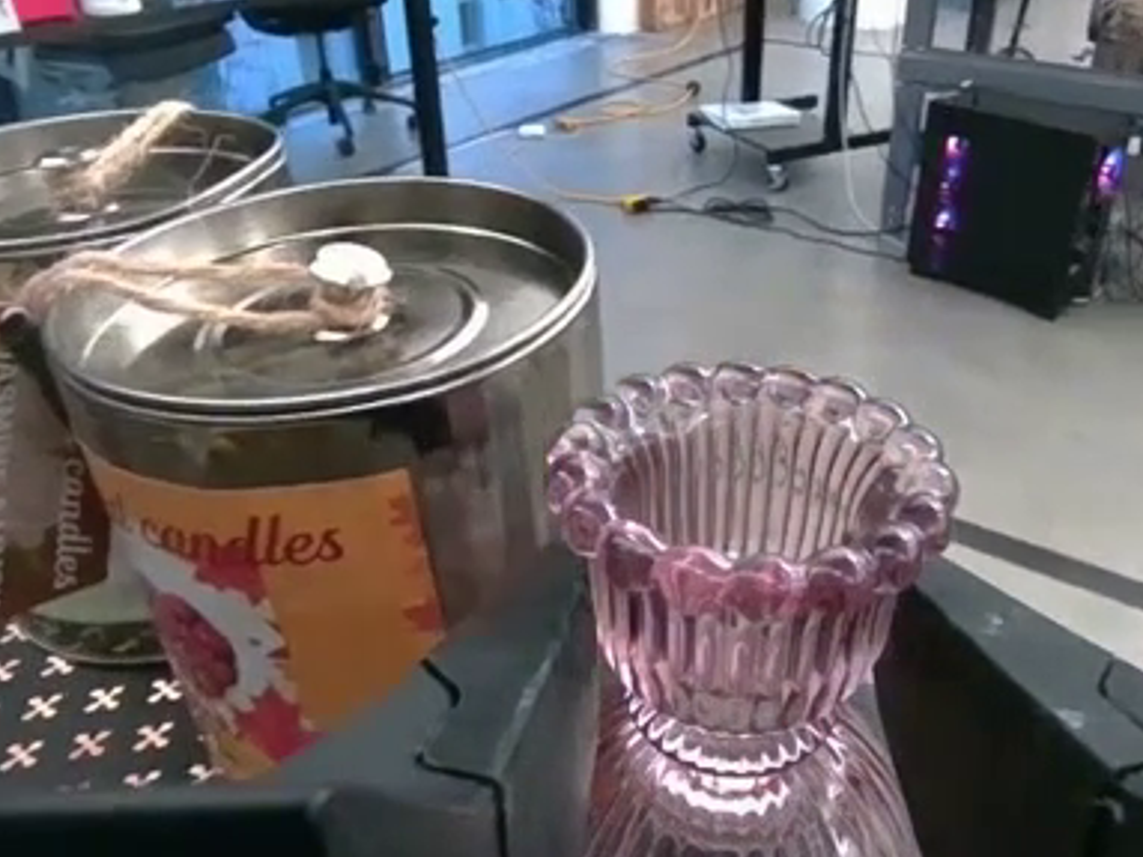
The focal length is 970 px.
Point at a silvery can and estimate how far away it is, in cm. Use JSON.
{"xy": [317, 464], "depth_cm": 11.0}
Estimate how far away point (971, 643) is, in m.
0.08
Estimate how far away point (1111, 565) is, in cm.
163.2
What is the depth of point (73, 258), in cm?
13.6
